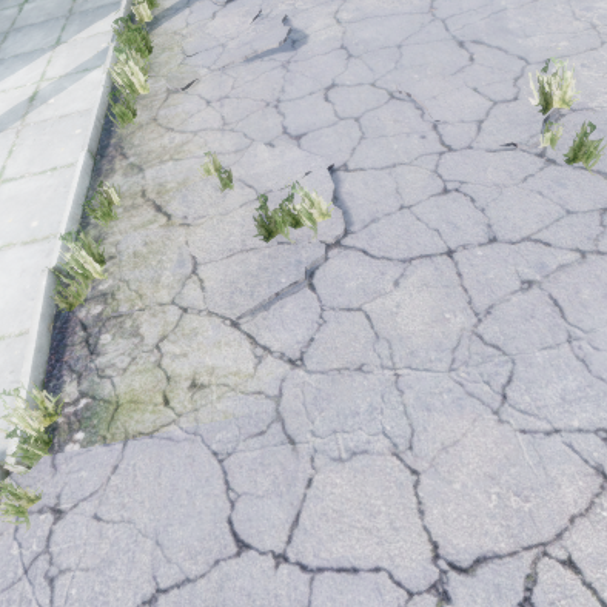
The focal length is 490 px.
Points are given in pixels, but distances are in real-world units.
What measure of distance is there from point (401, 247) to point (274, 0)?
4.64 meters

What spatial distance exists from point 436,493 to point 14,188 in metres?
4.75

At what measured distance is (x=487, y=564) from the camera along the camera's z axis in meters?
2.47

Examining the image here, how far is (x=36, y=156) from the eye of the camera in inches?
203

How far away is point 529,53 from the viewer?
14.9 feet

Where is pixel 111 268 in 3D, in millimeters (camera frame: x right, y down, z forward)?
(-1563, -299, 4008)

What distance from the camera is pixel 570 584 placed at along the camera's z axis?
2370mm

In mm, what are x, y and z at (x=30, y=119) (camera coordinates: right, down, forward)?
(-3245, -2196, 5630)

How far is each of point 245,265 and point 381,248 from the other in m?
1.03

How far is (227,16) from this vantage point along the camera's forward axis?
6004 millimetres

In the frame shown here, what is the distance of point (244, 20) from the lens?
596 cm

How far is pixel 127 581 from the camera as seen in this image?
8.98 feet

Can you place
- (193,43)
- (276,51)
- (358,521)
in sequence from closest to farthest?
(358,521) < (276,51) < (193,43)

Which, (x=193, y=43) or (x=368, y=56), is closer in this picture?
(x=368, y=56)

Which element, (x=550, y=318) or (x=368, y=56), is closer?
(x=550, y=318)

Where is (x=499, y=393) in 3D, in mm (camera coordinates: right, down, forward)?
(1115, 495, 2876)

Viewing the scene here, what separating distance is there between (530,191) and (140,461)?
3253mm

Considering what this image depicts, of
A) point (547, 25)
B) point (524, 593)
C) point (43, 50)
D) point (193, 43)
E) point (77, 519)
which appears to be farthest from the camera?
point (43, 50)

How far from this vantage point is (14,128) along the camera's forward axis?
18.3 feet

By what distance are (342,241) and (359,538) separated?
1.97 m

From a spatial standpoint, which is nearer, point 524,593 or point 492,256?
point 524,593

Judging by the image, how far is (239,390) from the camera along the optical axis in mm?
3199

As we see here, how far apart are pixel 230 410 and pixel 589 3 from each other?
5373mm
